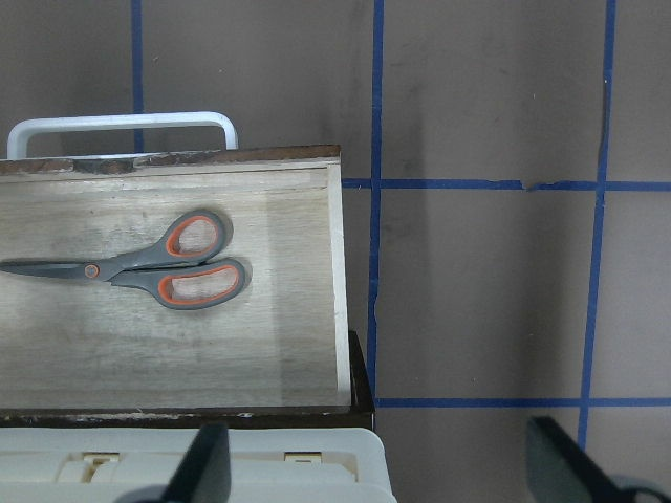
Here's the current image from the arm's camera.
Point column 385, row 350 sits 52.9 cm from the camera.
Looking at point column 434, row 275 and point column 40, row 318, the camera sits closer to point column 40, row 318.
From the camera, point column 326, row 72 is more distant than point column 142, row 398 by 9.1 cm.
